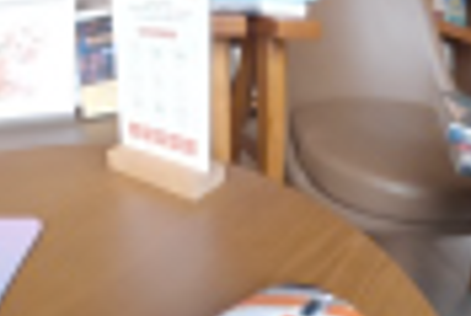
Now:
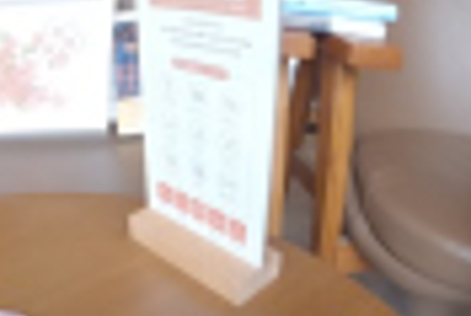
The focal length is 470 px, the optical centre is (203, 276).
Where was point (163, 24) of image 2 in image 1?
[130, 4]
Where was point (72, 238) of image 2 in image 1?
[63, 172]
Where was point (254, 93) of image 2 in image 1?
[195, 44]
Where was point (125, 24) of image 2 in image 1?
[86, 21]
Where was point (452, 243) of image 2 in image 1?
[378, 180]
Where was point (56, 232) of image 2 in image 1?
[49, 170]
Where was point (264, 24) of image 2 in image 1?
out of view
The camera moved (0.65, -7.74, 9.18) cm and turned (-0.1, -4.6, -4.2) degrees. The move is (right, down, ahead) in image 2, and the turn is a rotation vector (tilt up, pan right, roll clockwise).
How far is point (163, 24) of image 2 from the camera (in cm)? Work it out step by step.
Same point in image 1: (130, 4)
Lens distortion: too large to triangulate
Estimated depth ≈ 23.4 cm
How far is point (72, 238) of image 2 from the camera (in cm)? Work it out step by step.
Same point in image 1: (63, 172)
Lens distortion: too large to triangulate
Estimated depth ≈ 33.0 cm
